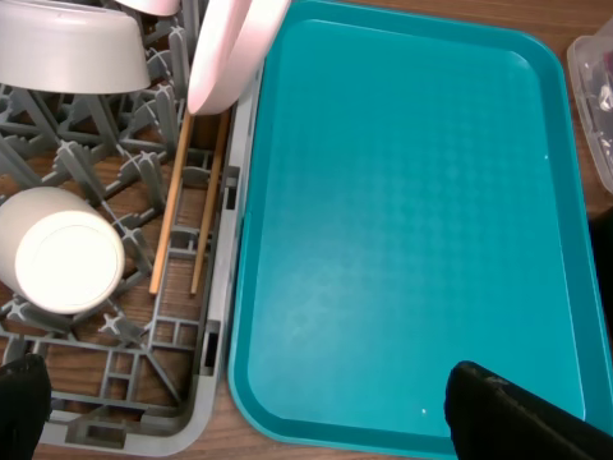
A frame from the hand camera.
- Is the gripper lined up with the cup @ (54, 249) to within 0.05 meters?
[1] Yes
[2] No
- [2] No
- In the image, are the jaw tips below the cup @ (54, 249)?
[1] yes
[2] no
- [1] yes
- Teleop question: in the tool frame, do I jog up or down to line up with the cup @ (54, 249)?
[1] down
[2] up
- [1] down
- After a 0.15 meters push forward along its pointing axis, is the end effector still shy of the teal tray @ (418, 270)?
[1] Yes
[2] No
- [1] Yes
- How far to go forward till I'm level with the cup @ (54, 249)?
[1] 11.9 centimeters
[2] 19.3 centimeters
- [1] 11.9 centimeters
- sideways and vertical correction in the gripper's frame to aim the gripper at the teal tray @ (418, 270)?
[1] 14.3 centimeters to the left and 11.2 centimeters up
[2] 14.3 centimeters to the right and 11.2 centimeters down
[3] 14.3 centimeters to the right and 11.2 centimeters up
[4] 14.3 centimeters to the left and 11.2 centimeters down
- [2] 14.3 centimeters to the right and 11.2 centimeters down
